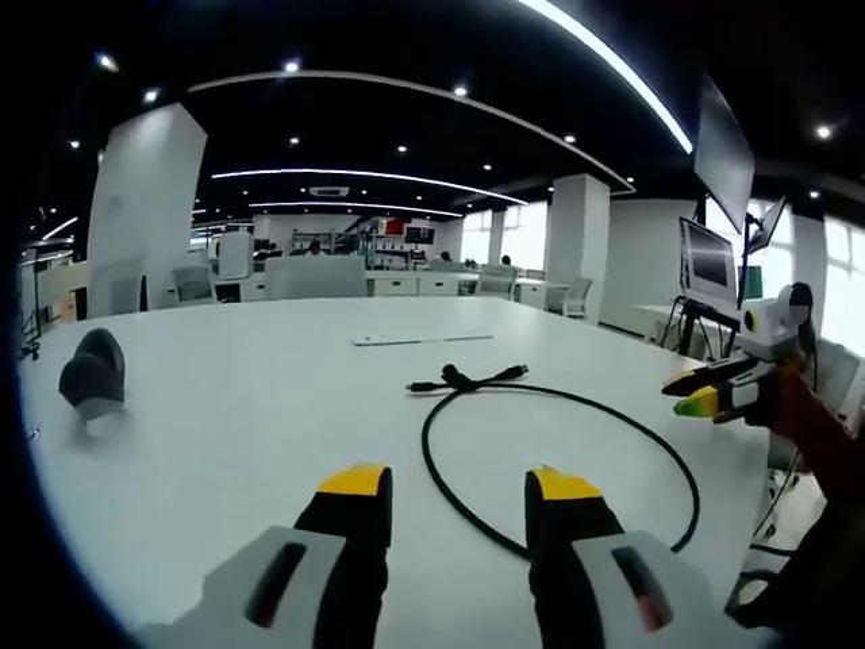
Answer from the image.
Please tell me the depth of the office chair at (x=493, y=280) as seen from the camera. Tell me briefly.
2812 millimetres.
